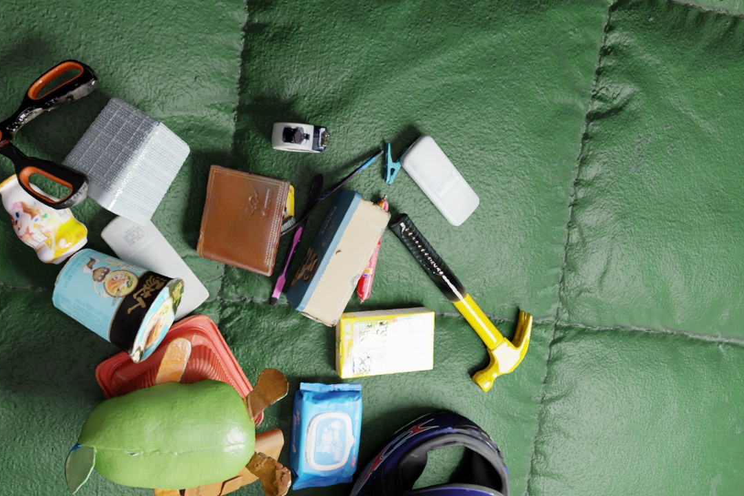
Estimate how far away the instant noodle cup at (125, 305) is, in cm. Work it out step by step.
Edges: (54, 282), (172, 323)
Actual size ≈ 14.6 cm
Apparent size = √((172 − 54)² + (323 − 282)²) = 125 px
Focal length ≈ 630 px
Depth = focal length × actual size / apparent size = 630 × 14.6 / 125 = 73.6 cm
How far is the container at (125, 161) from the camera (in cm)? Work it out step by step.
Edges: (80, 137), (168, 189)
Actual size ≈ 11.7 cm
Apparent size = √((168 − 80)² + (189 − 137)²) = 102 px
Depth = focal length × actual size / apparent size = 630 × 11.7 / 102 = 72.3 cm
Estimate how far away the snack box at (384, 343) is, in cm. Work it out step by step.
Edges: (335, 346), (433, 338)
Actual size ≈ 13.9 cm
Apparent size = √((433 − 335)² + (346 − 338)²) = 98 px
Depth = focal length × actual size / apparent size = 630 × 13.9 / 98 = 89.4 cm
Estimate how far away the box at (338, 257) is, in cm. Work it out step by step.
Edges: (366, 200), (306, 317)
Actual size ≈ 17.2 cm
Apparent size = √((366 − 306)² + (317 − 200)²) = 131 px
Depth = focal length × actual size / apparent size = 630 × 17.2 / 131 = 82.7 cm
